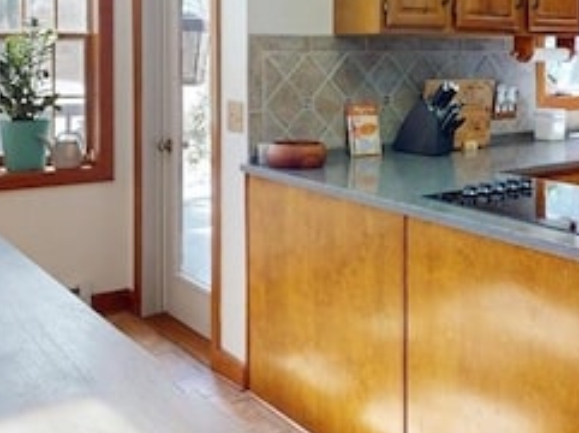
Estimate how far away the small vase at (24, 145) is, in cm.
416.0
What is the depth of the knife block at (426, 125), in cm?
361.1
